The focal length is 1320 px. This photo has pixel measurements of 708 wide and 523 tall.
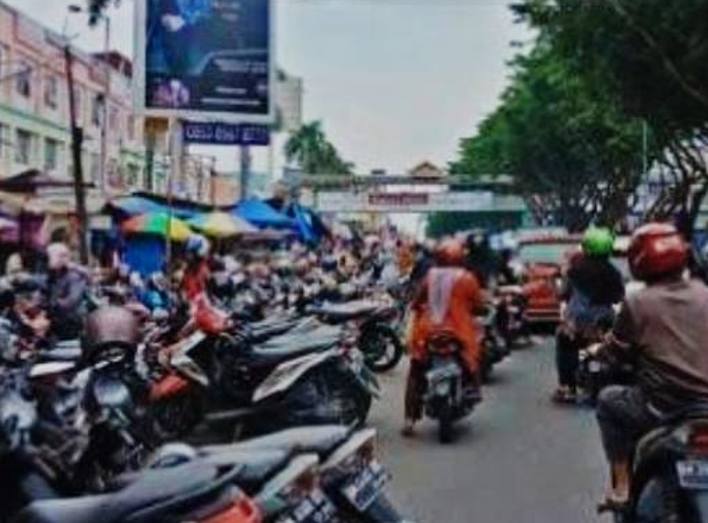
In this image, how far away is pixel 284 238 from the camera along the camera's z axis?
38001 mm

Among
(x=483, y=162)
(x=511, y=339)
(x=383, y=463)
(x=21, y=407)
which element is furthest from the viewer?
(x=483, y=162)

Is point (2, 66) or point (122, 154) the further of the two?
point (122, 154)

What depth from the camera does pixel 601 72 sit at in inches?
1180

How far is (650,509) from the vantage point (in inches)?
223

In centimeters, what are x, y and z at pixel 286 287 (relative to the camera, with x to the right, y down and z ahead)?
(-89, 34, 1791)

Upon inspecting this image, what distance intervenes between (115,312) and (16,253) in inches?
754

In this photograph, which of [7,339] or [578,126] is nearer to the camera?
[7,339]

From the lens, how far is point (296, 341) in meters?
9.79

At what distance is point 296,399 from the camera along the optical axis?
31.0 feet

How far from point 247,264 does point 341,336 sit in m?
12.3

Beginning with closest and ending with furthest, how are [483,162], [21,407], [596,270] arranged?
[21,407]
[596,270]
[483,162]

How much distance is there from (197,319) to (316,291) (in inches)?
246

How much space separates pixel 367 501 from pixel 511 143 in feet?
183

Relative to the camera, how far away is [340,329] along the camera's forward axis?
10661 millimetres

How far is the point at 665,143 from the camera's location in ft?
134

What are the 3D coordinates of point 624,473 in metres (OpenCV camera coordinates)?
(1.25, 0.97, 6.12)

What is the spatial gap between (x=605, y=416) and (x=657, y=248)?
84 centimetres

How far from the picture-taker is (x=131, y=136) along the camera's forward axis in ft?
207

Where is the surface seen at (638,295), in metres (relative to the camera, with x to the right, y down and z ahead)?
(1.25, 0.15, 5.75)

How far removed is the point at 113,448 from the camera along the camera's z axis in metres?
5.79

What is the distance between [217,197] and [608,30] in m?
47.3

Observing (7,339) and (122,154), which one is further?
(122,154)
